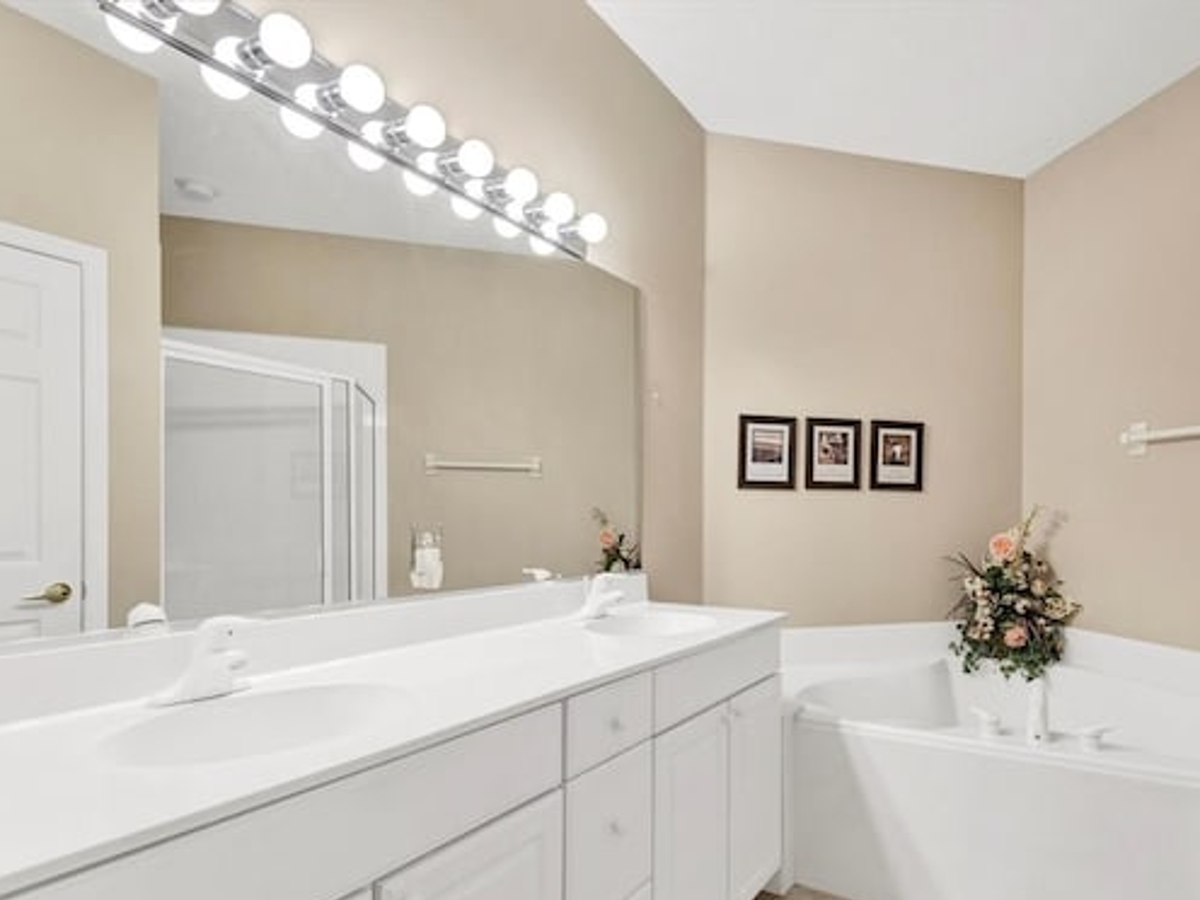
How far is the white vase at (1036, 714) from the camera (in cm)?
240.2
